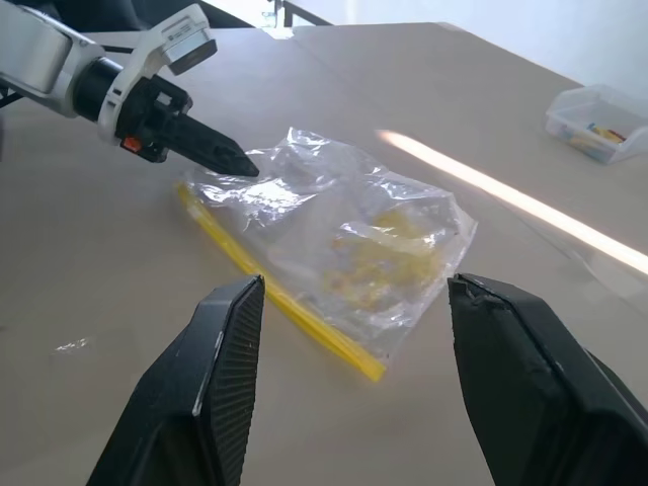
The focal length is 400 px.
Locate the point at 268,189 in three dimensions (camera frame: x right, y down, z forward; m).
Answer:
(-0.040, -0.045, 0.321)

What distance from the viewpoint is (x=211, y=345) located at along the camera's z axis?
6.7cm

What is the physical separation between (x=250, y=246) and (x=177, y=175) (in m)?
0.107

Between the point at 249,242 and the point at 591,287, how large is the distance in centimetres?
26.2

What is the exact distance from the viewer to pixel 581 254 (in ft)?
1.081

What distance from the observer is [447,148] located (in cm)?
43.8

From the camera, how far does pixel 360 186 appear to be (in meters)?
0.330

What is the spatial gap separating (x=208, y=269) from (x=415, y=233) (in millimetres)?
152

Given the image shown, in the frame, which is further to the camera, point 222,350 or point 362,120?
point 362,120

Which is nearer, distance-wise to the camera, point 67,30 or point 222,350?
point 222,350

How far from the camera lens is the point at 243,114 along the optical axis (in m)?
0.430

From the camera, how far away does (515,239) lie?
32.9cm

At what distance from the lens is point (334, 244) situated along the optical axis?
29.0cm

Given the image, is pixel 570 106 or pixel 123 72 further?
pixel 570 106

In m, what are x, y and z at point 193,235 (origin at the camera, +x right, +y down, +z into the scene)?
(-0.090, -0.007, 0.288)

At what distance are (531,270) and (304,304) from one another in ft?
0.590

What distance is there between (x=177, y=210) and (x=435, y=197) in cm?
20.7

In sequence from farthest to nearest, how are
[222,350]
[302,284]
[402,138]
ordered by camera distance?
[402,138] → [302,284] → [222,350]

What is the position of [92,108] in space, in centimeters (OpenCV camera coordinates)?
(-16.2, -9.8, 28.2)

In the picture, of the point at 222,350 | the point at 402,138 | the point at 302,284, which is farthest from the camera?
the point at 402,138

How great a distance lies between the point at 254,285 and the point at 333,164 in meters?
0.271

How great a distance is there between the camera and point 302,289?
0.262 metres

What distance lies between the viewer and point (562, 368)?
2.39 inches
